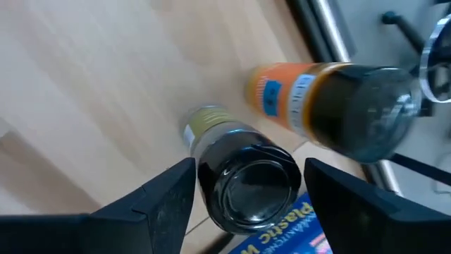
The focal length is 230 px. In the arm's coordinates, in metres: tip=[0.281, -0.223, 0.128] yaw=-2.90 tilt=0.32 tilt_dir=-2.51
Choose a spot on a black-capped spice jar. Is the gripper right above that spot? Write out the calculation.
Black-capped spice jar: at (248, 185)
Spot straight below the gripper: (252, 166)
Error right in the image ≈ -0.008 m
Error up in the image ≈ -0.001 m
Image right, in the arm's axes = (cos(yaw), sin(yaw)) = (cos(-2.90), sin(-2.90)) = (-0.971, -0.239)
Image up, in the arm's axes = (-sin(yaw), cos(yaw)) = (0.239, -0.971)
Move = error right · image right + error up · image up = -0.008 · (-0.971, -0.239) + (-0.001) · (0.239, -0.971) = (0.008, 0.003) m
New position = tip + move = (0.281, -0.223) + (0.008, 0.003) = (0.289, -0.220) m
Distance to move = √(0.008² + 0.003²) = 0.009 m
Lined up (within 0.02 m)? 0.009 < 0.02, so yes
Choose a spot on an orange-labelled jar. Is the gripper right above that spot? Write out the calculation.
Orange-labelled jar: at (309, 99)
Spot straight below the gripper: (252, 166)
Error right in the image ≈ 0.035 m
Error up in the image ≈ 0.029 m
Image right, in the arm's axes = (cos(yaw), sin(yaw)) = (cos(-2.90), sin(-2.90)) = (-0.971, -0.239)
Image up, in the arm's axes = (-sin(yaw), cos(yaw)) = (0.239, -0.971)
Move = error right · image right + error up · image up = 0.035 · (-0.971, -0.239) + 0.029 · (0.239, -0.971) = (-0.027, -0.037) m
New position = tip + move = (0.281, -0.223) + (-0.027, -0.037) = (0.254, -0.260) m
Distance to move = √((-0.027)² + (-0.037)²) = 0.046 m
Lined up (within 0.02 m)? 0.046 ≥ 0.02, so no
